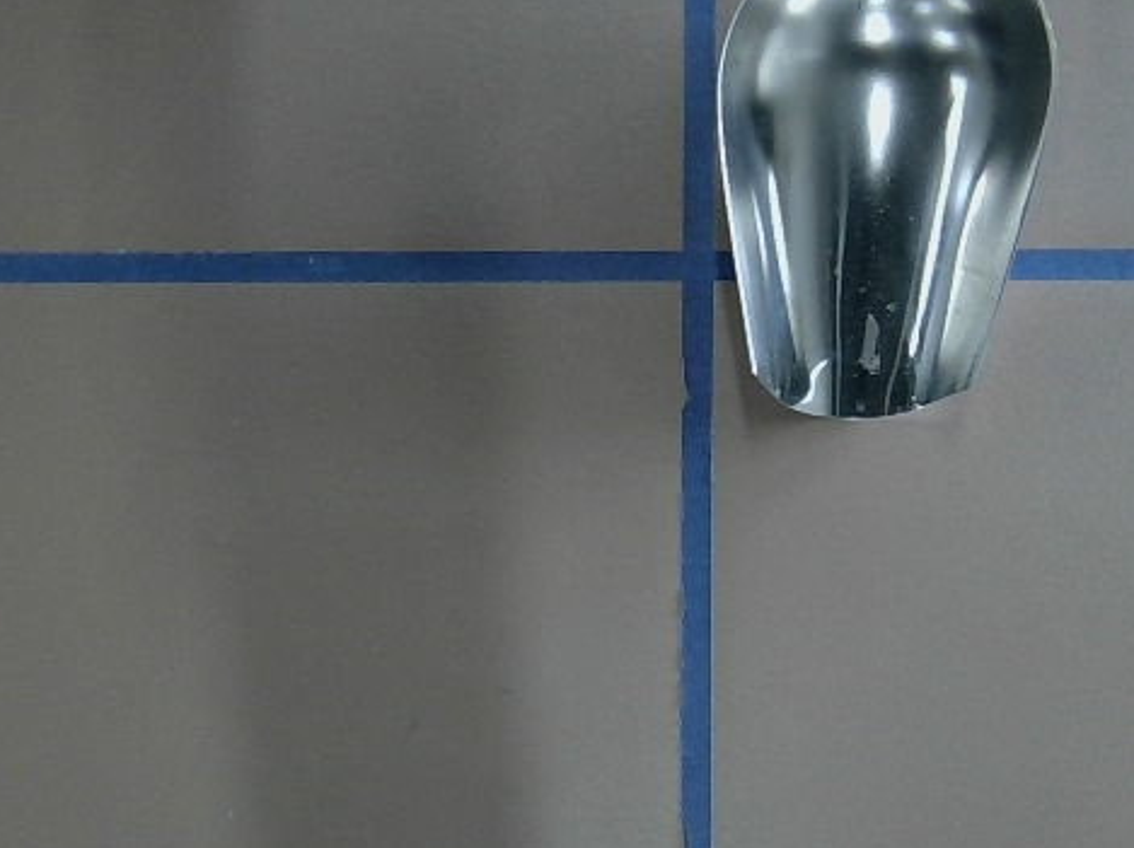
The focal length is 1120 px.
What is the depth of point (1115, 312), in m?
0.362
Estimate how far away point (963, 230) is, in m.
0.333
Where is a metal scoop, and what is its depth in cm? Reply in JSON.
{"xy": [883, 163], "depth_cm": 33.1}
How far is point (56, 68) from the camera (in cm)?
36.6
